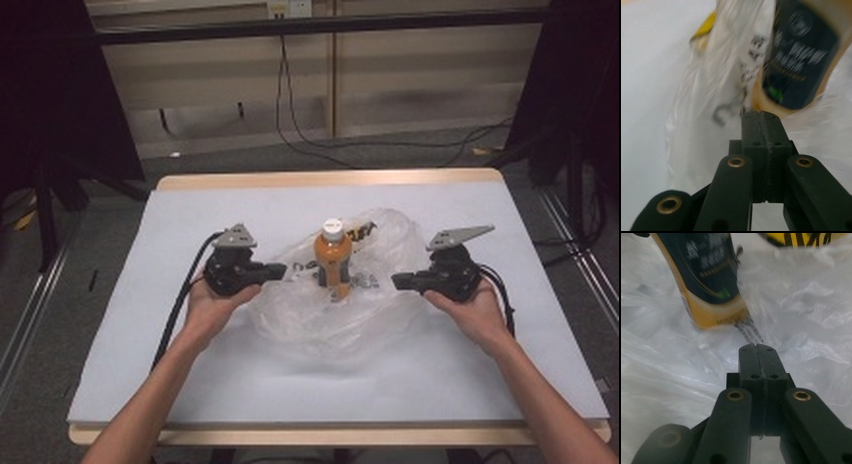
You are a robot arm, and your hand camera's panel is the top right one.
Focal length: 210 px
<question>Looking at this photo, what's the depth of pixel [695, 23]?</question>
<answer>29.5cm</answer>
<question>Could you work out the distance between pixel [658, 25] and pixel [625, 99]?</question>
<answer>13.3cm</answer>
<question>How far into the scene is pixel [621, 110], counting from the camera?</question>
<answer>19.6cm</answer>
<question>Tell me the distance from the camera to pixel [658, 25].</question>
<answer>28.3cm</answer>
<question>Tell me which of pixel [784, 180] and pixel [625, 99] is more distant from the lens.</question>
<answer>Pixel [625, 99]</answer>
<question>Depth of pixel [846, 77] from the viewer?</question>
<answer>25.1cm</answer>
